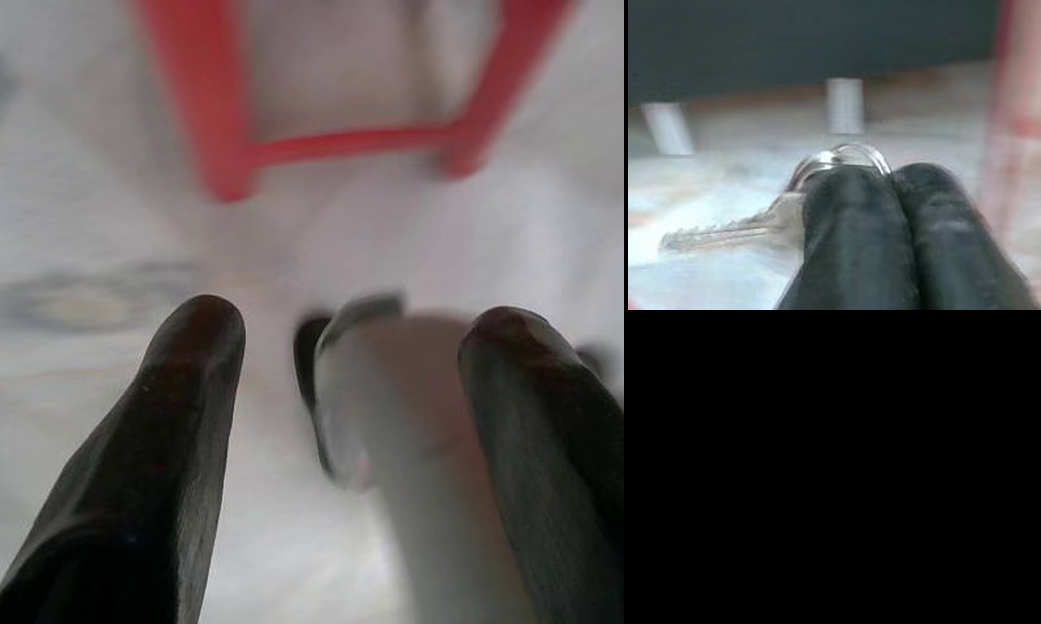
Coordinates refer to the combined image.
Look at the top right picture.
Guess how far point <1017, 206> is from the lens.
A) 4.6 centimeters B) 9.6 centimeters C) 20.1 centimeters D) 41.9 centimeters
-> D
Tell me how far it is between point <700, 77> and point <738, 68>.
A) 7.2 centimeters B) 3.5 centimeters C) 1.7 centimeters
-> A
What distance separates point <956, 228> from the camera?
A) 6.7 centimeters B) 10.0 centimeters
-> A
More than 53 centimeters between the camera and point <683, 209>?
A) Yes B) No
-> A
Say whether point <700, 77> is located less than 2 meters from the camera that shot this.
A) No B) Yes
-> B
